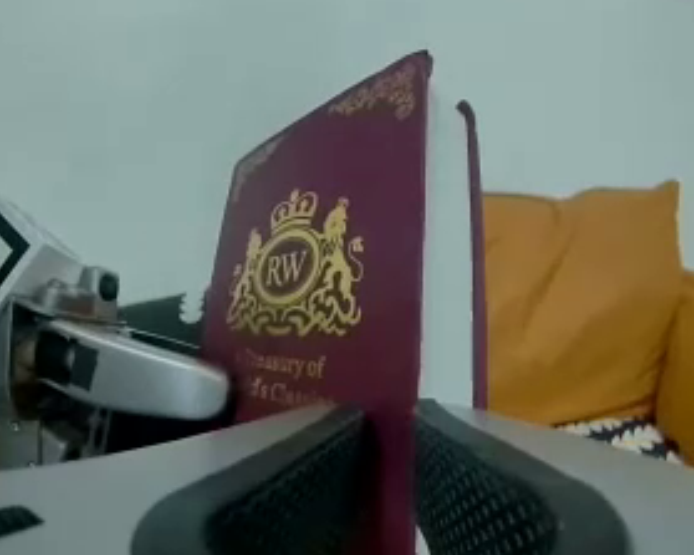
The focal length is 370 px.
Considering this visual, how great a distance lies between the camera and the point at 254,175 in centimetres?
19.1

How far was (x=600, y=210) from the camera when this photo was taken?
47.2 cm

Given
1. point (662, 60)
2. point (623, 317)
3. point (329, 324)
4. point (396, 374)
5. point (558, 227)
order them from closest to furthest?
point (396, 374) → point (329, 324) → point (623, 317) → point (558, 227) → point (662, 60)

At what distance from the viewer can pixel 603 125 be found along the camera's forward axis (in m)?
0.612

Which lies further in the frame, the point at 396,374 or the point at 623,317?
the point at 623,317

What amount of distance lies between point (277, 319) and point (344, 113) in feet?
0.299

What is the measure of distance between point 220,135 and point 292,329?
61.7cm

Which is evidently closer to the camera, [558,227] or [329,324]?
[329,324]

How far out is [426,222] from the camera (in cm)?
12.0

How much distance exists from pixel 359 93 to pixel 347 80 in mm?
551

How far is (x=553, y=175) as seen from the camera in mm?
646

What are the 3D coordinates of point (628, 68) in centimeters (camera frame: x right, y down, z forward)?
(58.2, -42.1, 57.5)

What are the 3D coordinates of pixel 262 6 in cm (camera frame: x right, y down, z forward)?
(-17.2, -50.1, 59.2)

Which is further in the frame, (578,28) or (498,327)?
(578,28)

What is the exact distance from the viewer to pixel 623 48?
565 mm

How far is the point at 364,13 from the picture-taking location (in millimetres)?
589

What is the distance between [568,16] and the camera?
56.0 centimetres

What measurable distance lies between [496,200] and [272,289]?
463 mm

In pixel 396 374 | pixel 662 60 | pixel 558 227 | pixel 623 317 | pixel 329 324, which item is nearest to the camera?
pixel 396 374

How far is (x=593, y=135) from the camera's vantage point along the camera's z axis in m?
0.619

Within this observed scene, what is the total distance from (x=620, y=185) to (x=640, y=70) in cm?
25.9

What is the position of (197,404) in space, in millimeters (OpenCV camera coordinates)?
(-70, 60, 171)

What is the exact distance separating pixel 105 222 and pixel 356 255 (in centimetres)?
78.2
